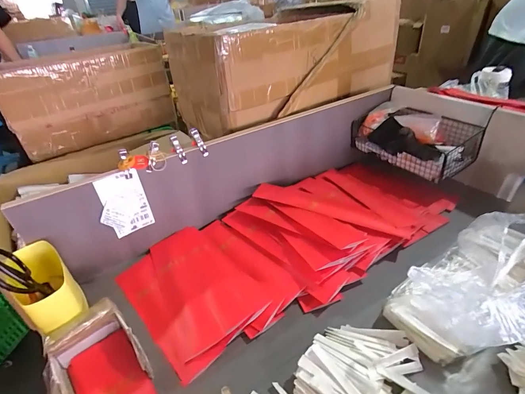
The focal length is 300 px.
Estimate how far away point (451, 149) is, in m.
0.733
